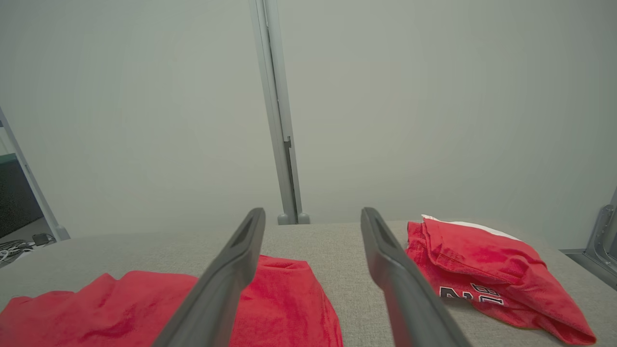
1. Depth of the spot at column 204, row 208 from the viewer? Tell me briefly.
Close to 86.1 cm.
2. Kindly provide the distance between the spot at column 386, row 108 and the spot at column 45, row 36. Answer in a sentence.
That's roughly 107.6 cm.
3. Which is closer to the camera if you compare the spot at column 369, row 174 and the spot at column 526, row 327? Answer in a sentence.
The spot at column 526, row 327 is the nearer one.
